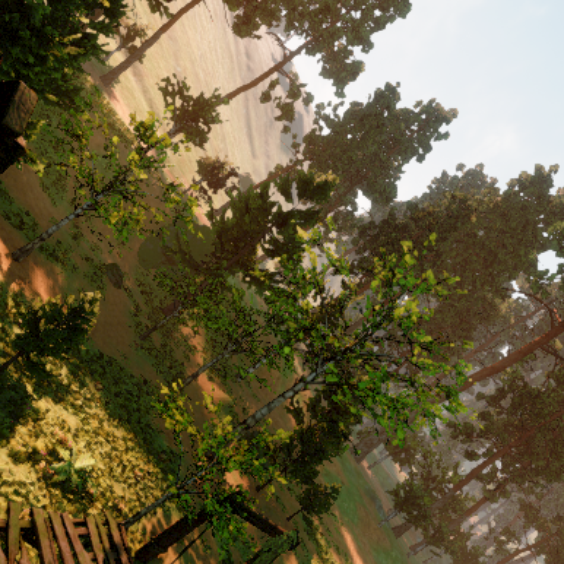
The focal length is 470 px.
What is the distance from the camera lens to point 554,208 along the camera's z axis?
179 ft

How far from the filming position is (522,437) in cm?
4735

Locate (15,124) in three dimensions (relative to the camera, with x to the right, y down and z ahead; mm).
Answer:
(-1728, -1005, 3020)

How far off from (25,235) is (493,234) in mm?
51109

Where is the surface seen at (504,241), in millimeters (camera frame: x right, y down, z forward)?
(25611, -4408, 55518)

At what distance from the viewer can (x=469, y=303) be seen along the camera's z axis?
55.7 m

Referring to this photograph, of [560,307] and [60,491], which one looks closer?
[60,491]

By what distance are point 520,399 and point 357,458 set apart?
56.4ft

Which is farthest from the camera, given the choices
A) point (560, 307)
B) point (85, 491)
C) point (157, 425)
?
point (560, 307)

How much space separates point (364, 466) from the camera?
57.2 m

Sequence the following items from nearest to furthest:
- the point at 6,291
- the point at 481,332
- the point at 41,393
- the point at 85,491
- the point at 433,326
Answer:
the point at 85,491, the point at 41,393, the point at 6,291, the point at 433,326, the point at 481,332

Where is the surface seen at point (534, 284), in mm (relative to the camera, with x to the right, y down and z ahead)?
(24175, 401, 46160)

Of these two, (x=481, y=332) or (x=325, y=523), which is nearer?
(x=325, y=523)

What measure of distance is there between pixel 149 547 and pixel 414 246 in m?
43.4

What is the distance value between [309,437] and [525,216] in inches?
1728

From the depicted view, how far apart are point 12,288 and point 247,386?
2477 centimetres

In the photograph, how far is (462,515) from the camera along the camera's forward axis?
5028cm

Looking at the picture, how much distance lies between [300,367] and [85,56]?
4152 cm

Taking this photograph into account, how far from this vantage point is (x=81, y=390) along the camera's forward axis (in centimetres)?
1579

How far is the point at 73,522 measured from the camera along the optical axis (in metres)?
9.10

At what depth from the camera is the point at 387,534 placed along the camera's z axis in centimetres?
4314

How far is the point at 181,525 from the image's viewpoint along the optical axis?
502 inches

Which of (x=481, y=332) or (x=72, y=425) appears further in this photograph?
(x=481, y=332)
